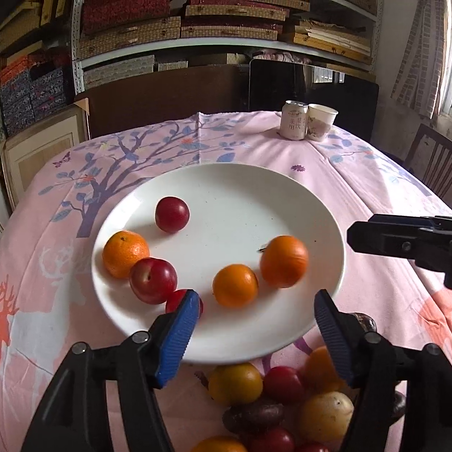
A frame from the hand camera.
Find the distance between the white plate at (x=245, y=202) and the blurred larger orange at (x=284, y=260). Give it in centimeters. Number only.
13.4

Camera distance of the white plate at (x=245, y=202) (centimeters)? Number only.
28.9

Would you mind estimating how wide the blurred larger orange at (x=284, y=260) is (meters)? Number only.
0.042

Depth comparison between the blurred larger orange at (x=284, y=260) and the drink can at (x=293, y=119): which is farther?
drink can

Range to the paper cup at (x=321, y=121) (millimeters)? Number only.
465

